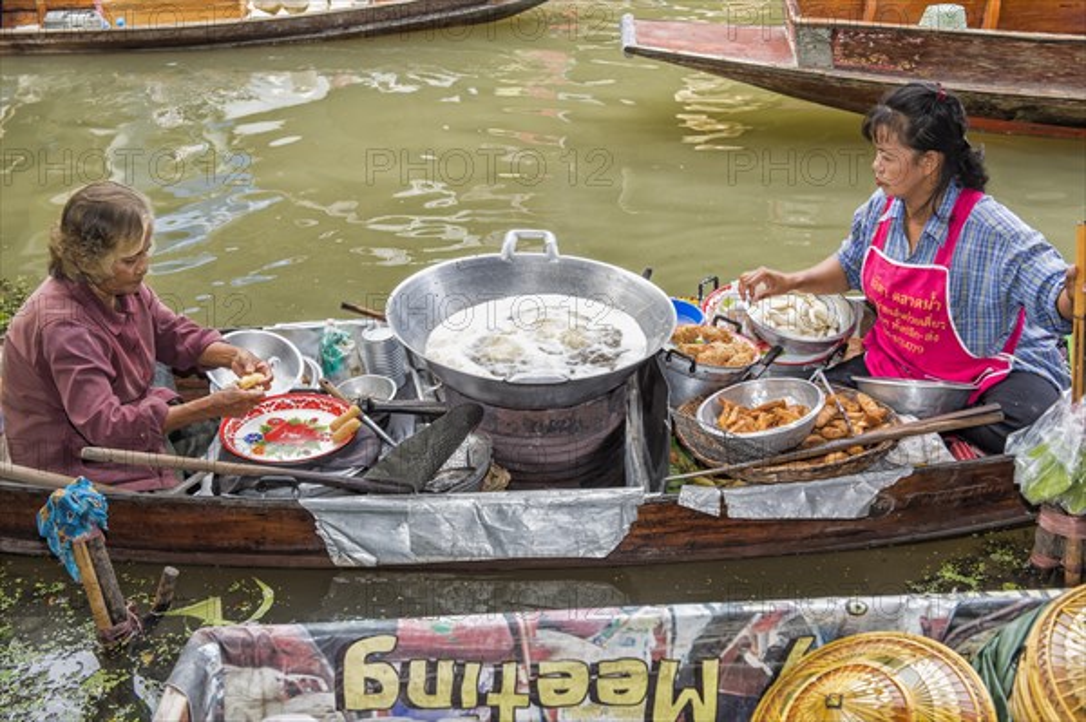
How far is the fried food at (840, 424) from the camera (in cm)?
396.3
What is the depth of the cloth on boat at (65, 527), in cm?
326.2
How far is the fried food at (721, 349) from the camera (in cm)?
438.3
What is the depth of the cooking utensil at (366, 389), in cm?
455.9
